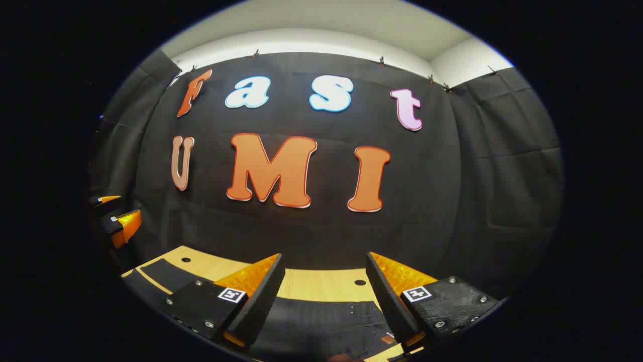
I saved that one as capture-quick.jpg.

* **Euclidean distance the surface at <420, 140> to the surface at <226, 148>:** 93.7 cm
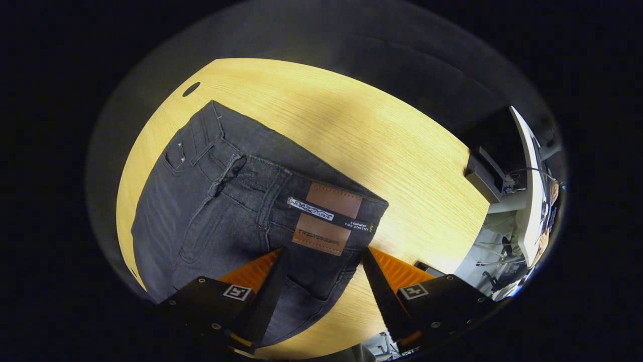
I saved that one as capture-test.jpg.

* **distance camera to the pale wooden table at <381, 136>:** 16.3 cm
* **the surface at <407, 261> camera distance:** 13.4 cm
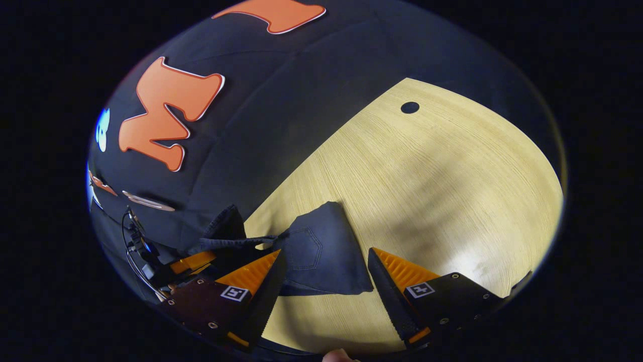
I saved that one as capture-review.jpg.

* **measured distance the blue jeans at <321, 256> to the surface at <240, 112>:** 42.7 cm
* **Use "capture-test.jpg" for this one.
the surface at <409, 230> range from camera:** 14.1 cm
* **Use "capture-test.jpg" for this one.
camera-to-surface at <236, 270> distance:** 9.1 cm
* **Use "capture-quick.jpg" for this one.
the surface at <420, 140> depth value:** 69.3 cm
